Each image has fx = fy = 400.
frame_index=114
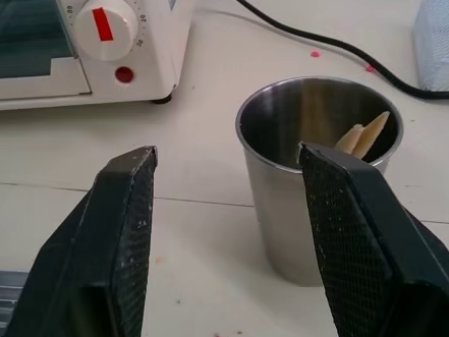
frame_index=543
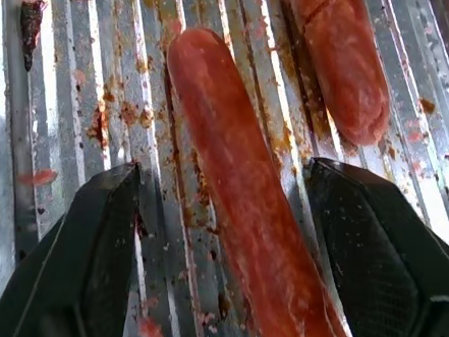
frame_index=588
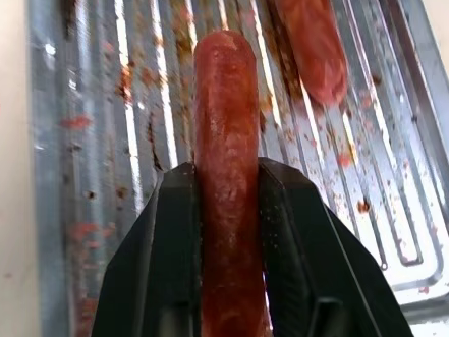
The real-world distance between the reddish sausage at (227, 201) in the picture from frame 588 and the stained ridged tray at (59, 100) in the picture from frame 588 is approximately 8.1 cm.
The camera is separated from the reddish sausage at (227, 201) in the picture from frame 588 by 8.3 cm.
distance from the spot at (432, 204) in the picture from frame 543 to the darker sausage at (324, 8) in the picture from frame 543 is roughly 6.2 cm
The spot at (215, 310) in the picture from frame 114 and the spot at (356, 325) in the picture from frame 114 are 13.6 cm apart.
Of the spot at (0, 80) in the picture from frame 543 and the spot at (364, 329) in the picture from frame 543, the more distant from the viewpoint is the spot at (0, 80) in the picture from frame 543.
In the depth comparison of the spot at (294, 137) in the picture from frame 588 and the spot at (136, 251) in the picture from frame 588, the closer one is the spot at (136, 251) in the picture from frame 588.
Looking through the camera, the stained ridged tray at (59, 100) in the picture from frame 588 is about 13.3 cm away.
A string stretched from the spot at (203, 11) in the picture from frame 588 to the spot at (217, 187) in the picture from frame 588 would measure 9.6 cm.
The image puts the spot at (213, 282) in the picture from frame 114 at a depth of 21.2 cm.
